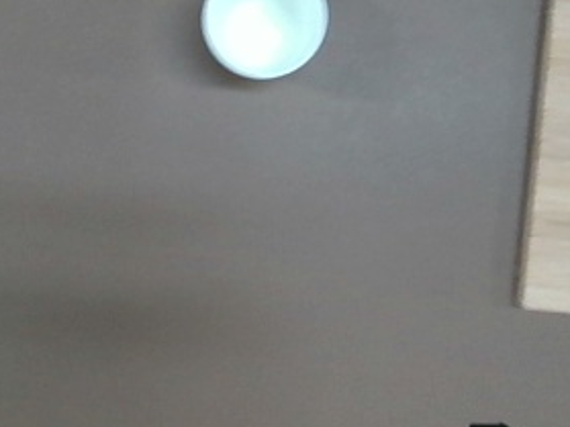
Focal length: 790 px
Prompt: At what distance from the camera does the surface at (344, 419) appear? A rough figure will do. Write numbers in words.
Response: sixty-one centimetres

Prompt: distance camera the surface at (397, 174)
A rough figure will do. Write numbers in words.
Response: fifty-nine centimetres

Prompt: Estimate depth: the surface at (7, 141). A rough figure will do. Write numbers in words.
Response: fifty-seven centimetres

Prompt: what is distance of the surface at (211, 389) to the camera
A rough figure will do. Write numbers in words.
Response: sixty centimetres

Prompt: Find the distance between the surface at (393, 393) and the camera. A rough figure will do. Write numbers in words.
Response: sixty-one centimetres

